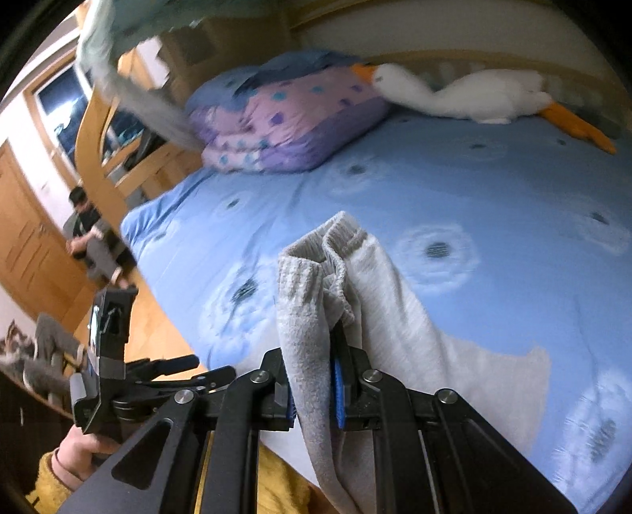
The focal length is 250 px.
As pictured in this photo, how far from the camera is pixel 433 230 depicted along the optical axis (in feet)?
1.190

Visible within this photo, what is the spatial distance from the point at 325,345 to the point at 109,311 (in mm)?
175

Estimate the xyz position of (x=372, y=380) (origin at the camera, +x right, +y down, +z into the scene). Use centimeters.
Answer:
(1.9, 4.1, 7.3)

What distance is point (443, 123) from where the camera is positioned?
66.3cm

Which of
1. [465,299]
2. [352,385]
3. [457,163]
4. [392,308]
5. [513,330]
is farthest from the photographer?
[457,163]

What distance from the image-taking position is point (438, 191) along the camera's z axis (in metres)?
0.425

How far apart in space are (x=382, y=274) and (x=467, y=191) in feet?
1.246

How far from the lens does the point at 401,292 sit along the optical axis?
5.86 inches

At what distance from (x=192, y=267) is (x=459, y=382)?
1.826 ft

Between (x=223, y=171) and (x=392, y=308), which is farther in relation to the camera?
(x=223, y=171)

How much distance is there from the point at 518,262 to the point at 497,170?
27.8cm

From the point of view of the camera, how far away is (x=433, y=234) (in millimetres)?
357

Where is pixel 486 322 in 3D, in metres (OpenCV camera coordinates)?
(0.201, 0.075, 0.232)

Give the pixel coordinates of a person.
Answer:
(92, 241)

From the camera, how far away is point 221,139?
841 mm

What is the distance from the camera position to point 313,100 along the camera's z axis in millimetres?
610

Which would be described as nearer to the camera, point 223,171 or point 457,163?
point 457,163

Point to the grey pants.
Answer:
(316, 277)

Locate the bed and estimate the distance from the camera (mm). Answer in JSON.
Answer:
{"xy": [495, 189], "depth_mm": 374}

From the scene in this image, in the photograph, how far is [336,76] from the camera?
26.99 inches
